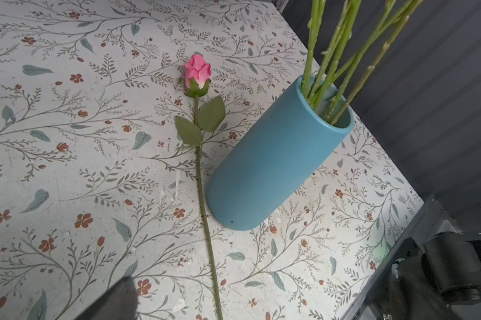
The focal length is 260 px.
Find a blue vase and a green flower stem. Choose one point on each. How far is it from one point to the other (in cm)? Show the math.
Blue vase: pixel (289, 143), depth ≈ 25.1 cm
Green flower stem: pixel (198, 147), depth ≈ 40.8 cm
Difference in the image plane ≈ 12.7 cm
Depth difference = 40.8 - 25.1 = 15.7 cm
Straight-line distance = √(difference in the image plane² + depth difference²) = √(12.7² + 15.7²) = 20.2 cm
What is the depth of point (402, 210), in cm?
59.0
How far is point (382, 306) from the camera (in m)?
0.415
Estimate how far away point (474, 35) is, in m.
0.560
